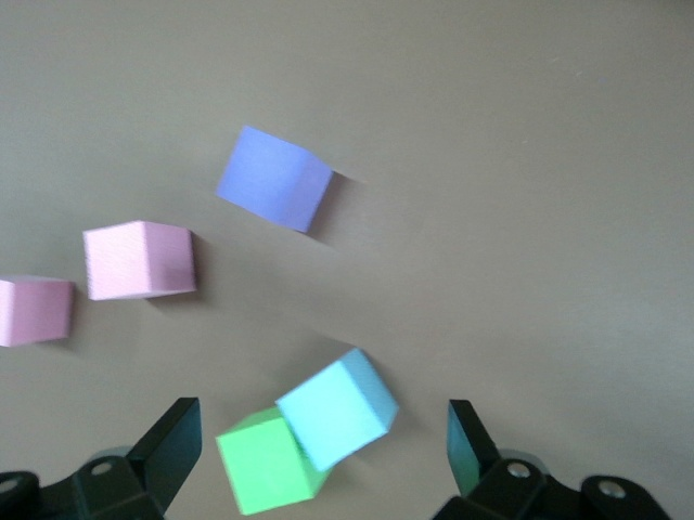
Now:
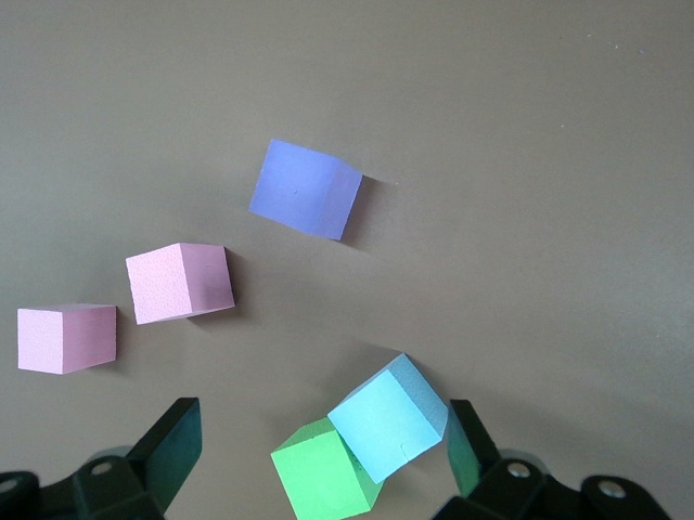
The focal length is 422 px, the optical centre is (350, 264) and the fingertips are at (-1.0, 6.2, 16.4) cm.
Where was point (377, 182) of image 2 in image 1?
[346, 179]
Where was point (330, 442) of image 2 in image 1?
[277, 429]
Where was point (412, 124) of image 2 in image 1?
[385, 125]
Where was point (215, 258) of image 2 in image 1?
[178, 239]
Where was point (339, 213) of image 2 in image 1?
[306, 206]
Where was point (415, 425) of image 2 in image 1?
[362, 417]
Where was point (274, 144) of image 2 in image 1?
[248, 132]
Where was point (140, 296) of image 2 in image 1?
[97, 271]
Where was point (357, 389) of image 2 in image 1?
[308, 379]
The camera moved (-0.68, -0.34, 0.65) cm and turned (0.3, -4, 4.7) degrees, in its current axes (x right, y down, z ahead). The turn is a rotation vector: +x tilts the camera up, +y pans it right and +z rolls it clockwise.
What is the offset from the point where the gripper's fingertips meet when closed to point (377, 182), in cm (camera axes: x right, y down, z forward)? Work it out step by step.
Match in image 1: (346, 179)
Lens distortion: small
With the camera's turn undone = (346, 179) rotated by (-0.3, 4, -4.7) degrees = (369, 181)
Parallax in x = 369 - 377 = -8 px, too small to triangulate
Estimated depth ≈ 35.8 cm
Right of the camera = (x - centre x) * depth / focal length = (377 - 350) * 35.8 / 422 = 2.3 cm
Down from the camera = (y - centre y) * depth / focal length = (182 - 264) * 35.8 / 422 = -7.0 cm
From the fingertips = (right, down, depth) - fingertips = (2.3, -7.0, 35.8) - (-1.0, 6.2, 16.4) = (3.3, -13.2, 19.4) cm
Between the fingers? no
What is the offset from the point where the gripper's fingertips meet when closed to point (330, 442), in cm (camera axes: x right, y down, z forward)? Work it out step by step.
Match in image 1: (277, 429)
Lens distortion: small
With the camera's turn undone = (277, 429) rotated by (-0.3, 4, -4.7) degrees = (321, 434)
Parallax in x = 321 - 330 = -9 px, too small to triangulate
Estimated depth ≈ 30.9 cm
Right of the camera = (x - centre x) * depth / focal length = (330 - 350) * 30.9 / 422 = -1.5 cm
Down from the camera = (y - centre y) * depth / focal length = (442 - 264) * 30.9 / 422 = 13.0 cm
From the fingertips = (right, down, depth) - fingertips = (-1.5, 13.0, 30.9) - (-1.0, 6.2, 16.4) = (-0.5, 6.8, 14.5) cm
Between the fingers? no
